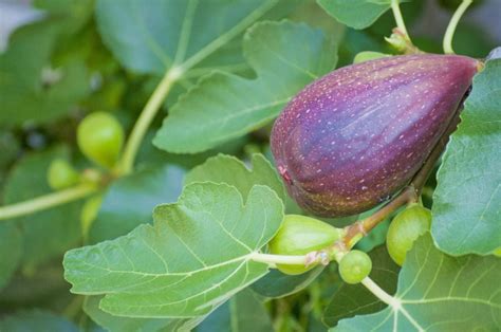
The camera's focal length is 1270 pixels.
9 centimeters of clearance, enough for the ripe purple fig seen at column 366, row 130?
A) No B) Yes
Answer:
B
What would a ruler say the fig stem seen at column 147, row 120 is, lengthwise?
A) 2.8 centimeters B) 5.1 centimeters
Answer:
B
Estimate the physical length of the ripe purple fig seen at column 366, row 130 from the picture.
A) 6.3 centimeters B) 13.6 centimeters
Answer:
A
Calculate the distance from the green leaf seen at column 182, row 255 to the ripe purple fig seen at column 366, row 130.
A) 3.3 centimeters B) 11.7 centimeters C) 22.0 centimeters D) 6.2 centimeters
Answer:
D
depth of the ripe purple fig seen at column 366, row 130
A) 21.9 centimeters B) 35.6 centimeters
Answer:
B
